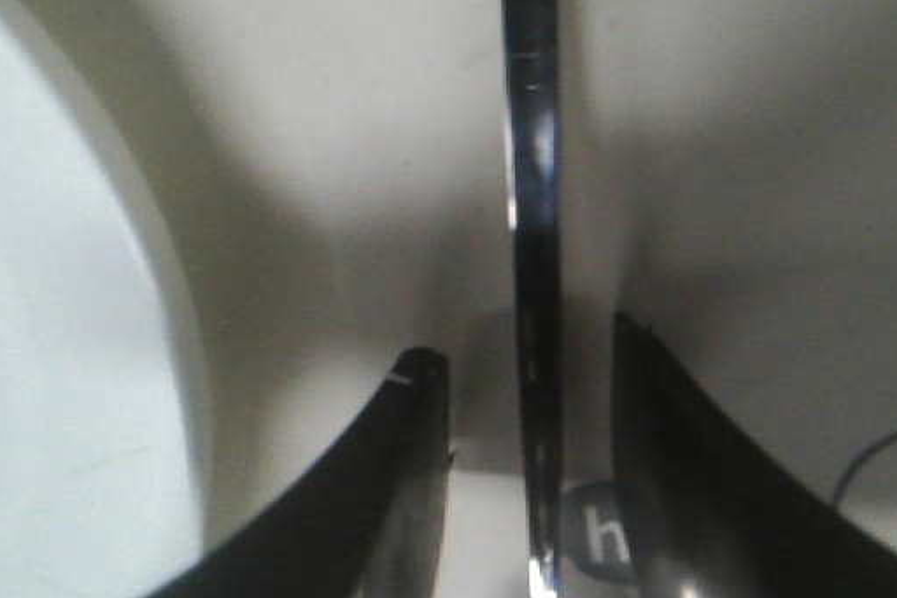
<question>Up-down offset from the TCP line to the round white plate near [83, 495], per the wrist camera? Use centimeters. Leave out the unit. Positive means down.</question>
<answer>2.4</answer>
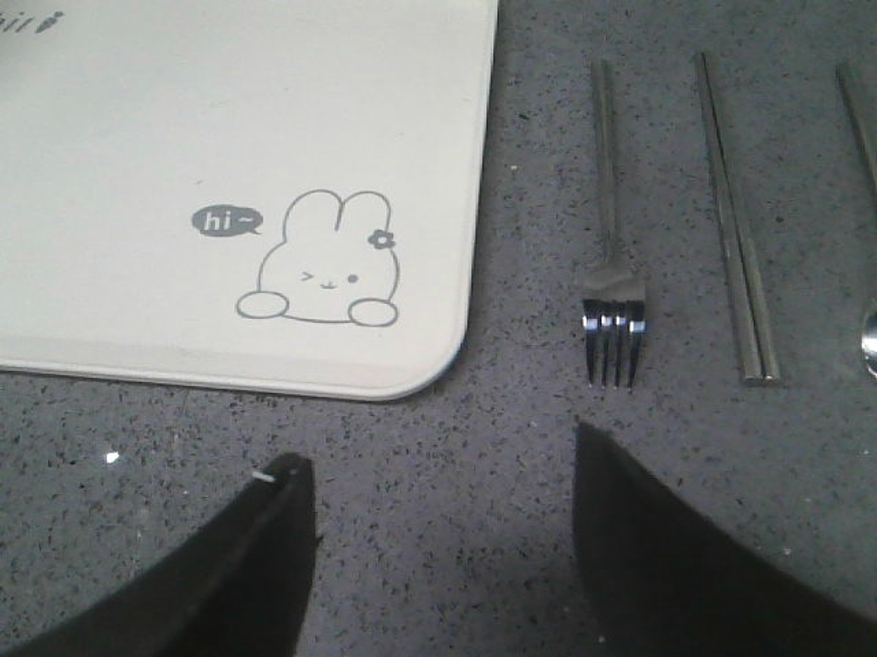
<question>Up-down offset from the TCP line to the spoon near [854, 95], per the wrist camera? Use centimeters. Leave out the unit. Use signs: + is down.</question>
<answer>-5.4</answer>
